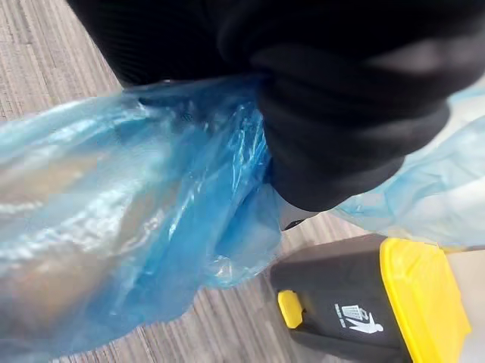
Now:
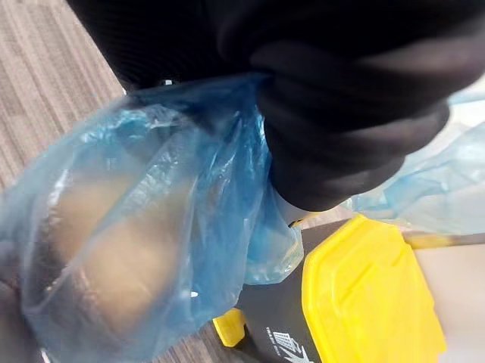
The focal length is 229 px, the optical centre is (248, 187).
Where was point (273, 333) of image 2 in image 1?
[342, 308]
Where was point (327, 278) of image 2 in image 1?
[398, 259]
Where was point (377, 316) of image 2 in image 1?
[428, 291]
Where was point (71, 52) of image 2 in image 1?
hidden
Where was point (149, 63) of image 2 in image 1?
on the gripper
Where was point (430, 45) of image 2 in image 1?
on the gripper
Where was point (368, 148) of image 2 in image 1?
on the gripper
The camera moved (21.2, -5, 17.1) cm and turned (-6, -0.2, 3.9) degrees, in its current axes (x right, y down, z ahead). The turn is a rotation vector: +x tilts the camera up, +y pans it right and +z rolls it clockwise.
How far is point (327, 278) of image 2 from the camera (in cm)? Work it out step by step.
In image 1: (398, 259)
Lens distortion: small
Without the rotation = (398, 259) rotated by (6, 0.2, -3.9) degrees = (399, 224)
Shift in x = 399 - 327 = 72 px
Pixels from centre = 399 - 248 = 151 px
Depth = (focal length · move right - pixels from centre · move ahead) / shift = (229 · 21.2 - 151 · 17.1) / 72 = (4854.8 - 2582.1) / 72 = 2272.7 / 72 = 31.6 cm
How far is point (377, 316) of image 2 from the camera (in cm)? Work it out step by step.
In image 1: (428, 291)
Lens distortion: small
Without the rotation = (428, 291) rotated by (6, 0.2, -3.9) degrees = (428, 252)
Shift in y = 252 - 316 = -64 px
Pixels from centre = 252 - 187 = 65 px
Depth = (focal length · move down - pixels from centre · move ahead) / shift = (229 · (-5) - 65 · 17.1) / (-64) = (-1145 - 1111.5) / (-64) = -2256.5 / (-64) = 35.3 cm
